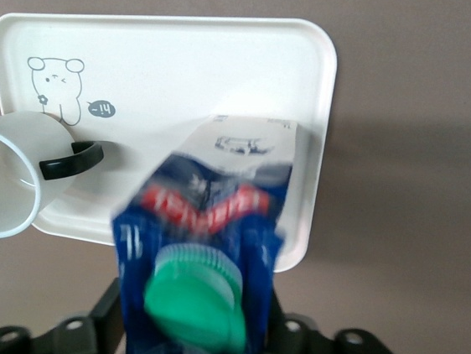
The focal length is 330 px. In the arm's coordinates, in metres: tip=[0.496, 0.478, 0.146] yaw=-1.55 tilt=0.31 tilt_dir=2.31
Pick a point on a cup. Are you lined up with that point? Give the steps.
Cup: at (12, 163)
Going straight down, the gripper lands at: (241, 191)
Offset right in the picture: about -0.222 m
Offset up in the picture: about 0.025 m
Picture right, in the arm's axes = (cos(yaw), sin(yaw)) = (cos(-1.55), sin(-1.55)) = (0.021, -1.000)
Picture up, in the arm's axes = (-sin(yaw), cos(yaw)) = (1.000, 0.021)
Move = offset right * picture right + offset up * picture up = -0.222 * (0.021, -1.000) + 0.025 * (1.000, 0.021) = (0.020, 0.223) m
Goal = tip + move = (0.496, 0.478) + (0.020, 0.223) = (0.516, 0.701) m
Distance to move = sqrt(0.020^2 + 0.223^2) = 0.224 m
Lined up (within 0.02 m)? 0.224 >= 0.02, so no
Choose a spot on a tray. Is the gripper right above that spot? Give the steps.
Tray: at (133, 83)
Going straight down, the gripper lands at: (241, 191)
Offset right in the picture: about -0.095 m
Offset up in the picture: about 0.098 m
Picture right, in the arm's axes = (cos(yaw), sin(yaw)) = (cos(-1.55), sin(-1.55)) = (0.021, -1.000)
Picture up, in the arm's axes = (-sin(yaw), cos(yaw)) = (1.000, 0.021)
Move = offset right * picture right + offset up * picture up = -0.095 * (0.021, -1.000) + 0.098 * (1.000, 0.021) = (0.096, 0.097) m
Goal = tip + move = (0.496, 0.478) + (0.096, 0.097) = (0.592, 0.575) m
Distance to move = sqrt(0.096^2 + 0.097^2) = 0.136 m
Lined up (within 0.02 m)? 0.136 >= 0.02, so no
